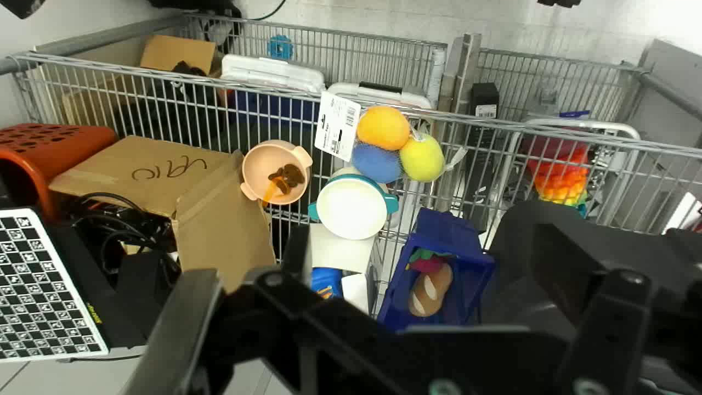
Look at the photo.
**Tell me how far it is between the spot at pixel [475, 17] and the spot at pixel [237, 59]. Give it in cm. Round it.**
~71cm

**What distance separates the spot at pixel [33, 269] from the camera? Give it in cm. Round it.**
~60cm

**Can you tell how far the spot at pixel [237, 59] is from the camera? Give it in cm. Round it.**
~112cm

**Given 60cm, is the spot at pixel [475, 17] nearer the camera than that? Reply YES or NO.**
NO

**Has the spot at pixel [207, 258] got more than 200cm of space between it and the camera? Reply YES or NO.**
NO

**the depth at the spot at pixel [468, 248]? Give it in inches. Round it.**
~24in

